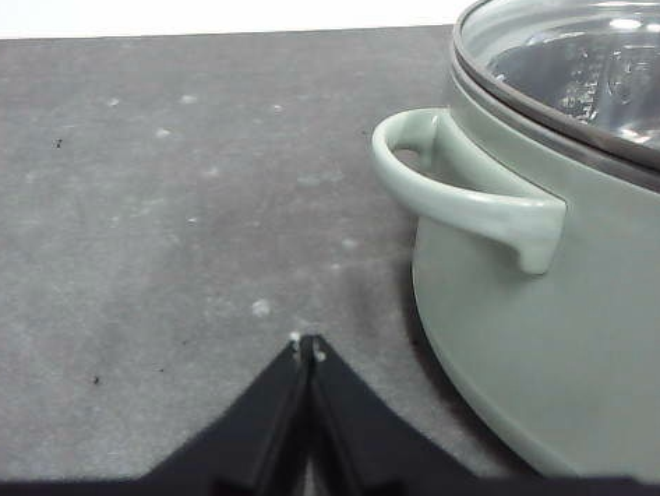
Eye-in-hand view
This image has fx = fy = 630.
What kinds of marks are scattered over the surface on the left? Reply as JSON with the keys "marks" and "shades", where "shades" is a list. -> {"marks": "small specks and spots", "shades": ["pale", "dark"]}
Report the depth value at the spot at pixel (408, 83). A rough figure will do. -> ~594 mm
Check the photo: how much farther is the lid @ (632, 48) than the steamer @ (590, 312)? A rough figure will do. -> ~141 mm
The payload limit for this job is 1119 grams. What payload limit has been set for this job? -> The payload limit is 1119 grams.
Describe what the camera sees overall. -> A pale green pot with a side handle and a see-through lid stands on the right side of a grey surface. The rest of the surface is mostly bare, with a white background beyond its far edge. The dark fingers of the gripper reach in from the bottom.
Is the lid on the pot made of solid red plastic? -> No, the lid is see-through with a dark rim.
